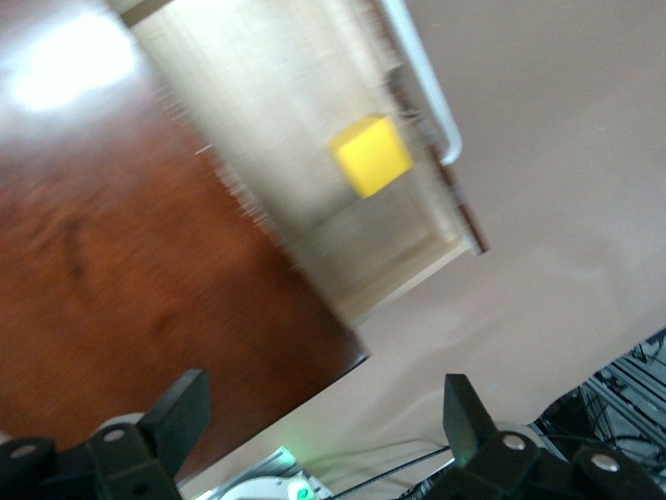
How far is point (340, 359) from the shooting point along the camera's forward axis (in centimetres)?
35.3

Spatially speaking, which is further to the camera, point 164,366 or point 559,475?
point 164,366

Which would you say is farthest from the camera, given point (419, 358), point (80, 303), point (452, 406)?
point (419, 358)

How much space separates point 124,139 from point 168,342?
0.15 m

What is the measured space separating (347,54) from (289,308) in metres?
0.24

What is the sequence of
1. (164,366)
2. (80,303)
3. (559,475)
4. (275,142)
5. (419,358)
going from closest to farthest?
(559,475) → (80,303) → (164,366) → (275,142) → (419,358)

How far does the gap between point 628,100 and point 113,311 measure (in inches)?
27.03

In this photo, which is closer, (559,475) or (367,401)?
(559,475)

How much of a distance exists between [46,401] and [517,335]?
2.138 feet

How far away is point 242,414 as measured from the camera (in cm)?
34.9

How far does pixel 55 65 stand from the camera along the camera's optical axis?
0.752 feet

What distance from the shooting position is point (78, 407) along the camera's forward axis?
0.31 m

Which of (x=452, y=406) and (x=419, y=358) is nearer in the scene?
(x=452, y=406)

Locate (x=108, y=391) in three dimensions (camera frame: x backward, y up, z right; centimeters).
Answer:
(-31.0, -10.6, -17.6)

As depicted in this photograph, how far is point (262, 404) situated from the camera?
351mm

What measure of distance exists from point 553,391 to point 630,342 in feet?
0.57

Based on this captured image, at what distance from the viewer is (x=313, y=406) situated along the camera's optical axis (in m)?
0.64

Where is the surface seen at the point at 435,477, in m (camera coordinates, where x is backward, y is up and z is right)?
(-0.773, -0.430, 0.192)

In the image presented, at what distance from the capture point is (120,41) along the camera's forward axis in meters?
0.23

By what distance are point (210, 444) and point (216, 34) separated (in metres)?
0.36

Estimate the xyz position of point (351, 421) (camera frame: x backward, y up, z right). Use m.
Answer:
(-0.667, -0.276, 0.025)

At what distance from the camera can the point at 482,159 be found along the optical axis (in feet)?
1.79

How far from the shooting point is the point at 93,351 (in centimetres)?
29.5
